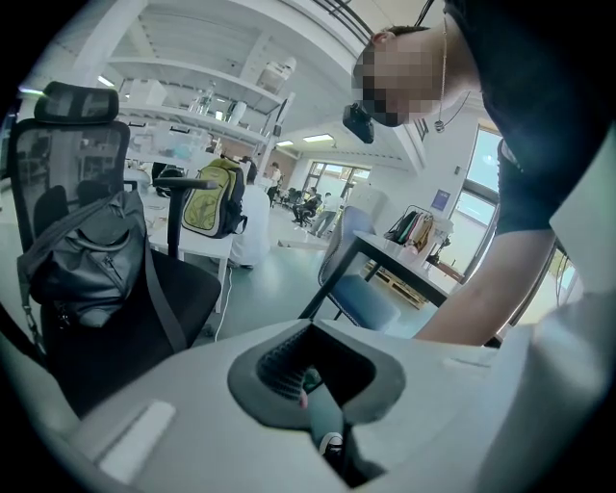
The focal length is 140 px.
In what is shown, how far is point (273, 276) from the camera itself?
1.306 meters

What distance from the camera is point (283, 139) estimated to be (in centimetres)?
446.6

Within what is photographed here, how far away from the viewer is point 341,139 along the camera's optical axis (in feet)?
11.369

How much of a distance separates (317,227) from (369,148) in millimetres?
2674

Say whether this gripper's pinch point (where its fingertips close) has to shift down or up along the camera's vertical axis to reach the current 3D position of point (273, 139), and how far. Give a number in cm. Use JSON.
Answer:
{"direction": "up", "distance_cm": 107.5}

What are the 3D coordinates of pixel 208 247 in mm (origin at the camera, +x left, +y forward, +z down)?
(468, 595, 2)

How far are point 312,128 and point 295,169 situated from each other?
2802 millimetres

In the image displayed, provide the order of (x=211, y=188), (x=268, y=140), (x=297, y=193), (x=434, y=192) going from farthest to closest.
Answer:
1. (x=297, y=193)
2. (x=434, y=192)
3. (x=268, y=140)
4. (x=211, y=188)

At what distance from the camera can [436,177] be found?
2.504 meters

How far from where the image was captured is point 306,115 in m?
2.699

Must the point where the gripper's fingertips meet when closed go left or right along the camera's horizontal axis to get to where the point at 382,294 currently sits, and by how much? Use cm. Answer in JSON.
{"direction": "right", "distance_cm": 100.8}

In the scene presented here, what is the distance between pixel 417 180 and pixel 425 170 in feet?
1.063

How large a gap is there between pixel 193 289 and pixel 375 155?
4853 millimetres

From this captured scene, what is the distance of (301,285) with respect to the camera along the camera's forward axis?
4.467ft

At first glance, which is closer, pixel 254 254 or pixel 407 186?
pixel 254 254

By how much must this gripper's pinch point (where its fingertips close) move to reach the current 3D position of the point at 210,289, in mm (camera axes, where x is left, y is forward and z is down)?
(289, 248, 65)

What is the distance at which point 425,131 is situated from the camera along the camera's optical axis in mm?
2460

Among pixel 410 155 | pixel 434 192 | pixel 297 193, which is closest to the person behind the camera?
pixel 410 155

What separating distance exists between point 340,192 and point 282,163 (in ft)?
8.550

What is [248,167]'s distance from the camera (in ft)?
2.595

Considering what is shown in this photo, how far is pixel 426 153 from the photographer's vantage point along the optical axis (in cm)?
260.1

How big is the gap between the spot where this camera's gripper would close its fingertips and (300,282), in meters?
1.322

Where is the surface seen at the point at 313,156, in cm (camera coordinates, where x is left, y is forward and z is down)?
(-15.5, 546.5, -378.8)

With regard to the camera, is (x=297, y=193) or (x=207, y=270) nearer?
(x=207, y=270)

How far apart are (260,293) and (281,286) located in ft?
0.718

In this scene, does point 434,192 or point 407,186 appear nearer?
point 434,192

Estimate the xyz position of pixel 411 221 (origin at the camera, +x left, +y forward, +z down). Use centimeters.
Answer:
(-205.6, 256.9, -51.8)
